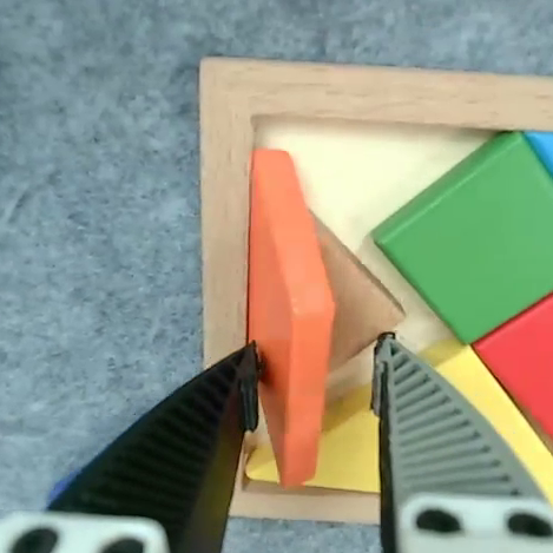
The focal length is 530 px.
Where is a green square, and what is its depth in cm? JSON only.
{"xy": [492, 238], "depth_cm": 11.3}
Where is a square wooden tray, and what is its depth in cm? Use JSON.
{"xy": [243, 91], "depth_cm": 10.3}
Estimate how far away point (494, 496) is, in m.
0.078
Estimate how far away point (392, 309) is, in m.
0.122
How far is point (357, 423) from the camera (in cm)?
13.6
